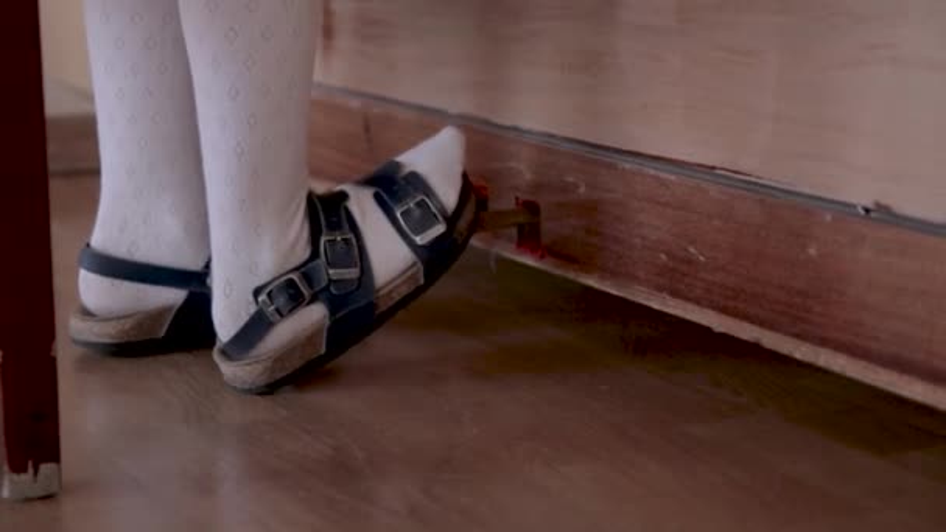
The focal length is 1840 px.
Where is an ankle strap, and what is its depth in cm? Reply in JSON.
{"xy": [143, 271], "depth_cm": 139.4}
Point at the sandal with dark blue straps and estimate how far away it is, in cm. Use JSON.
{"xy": [347, 276], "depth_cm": 133.3}
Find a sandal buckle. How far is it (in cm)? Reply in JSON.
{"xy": [290, 294], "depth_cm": 131.5}
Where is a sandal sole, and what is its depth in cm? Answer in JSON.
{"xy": [145, 325], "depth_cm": 141.4}
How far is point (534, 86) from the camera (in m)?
1.451
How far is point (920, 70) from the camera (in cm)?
114.4
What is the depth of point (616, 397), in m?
1.353
